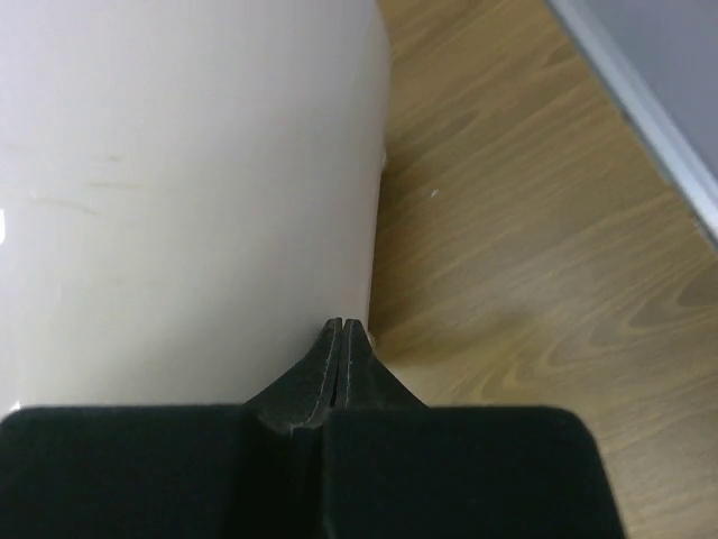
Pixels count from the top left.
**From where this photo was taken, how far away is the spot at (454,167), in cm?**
29.7 centimetres

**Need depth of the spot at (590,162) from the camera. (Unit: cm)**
26.9 centimetres

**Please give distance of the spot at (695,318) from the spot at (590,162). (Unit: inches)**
4.2 inches

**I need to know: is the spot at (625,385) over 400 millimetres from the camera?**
no

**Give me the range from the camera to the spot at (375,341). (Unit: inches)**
11.9 inches

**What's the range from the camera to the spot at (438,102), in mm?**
307 millimetres

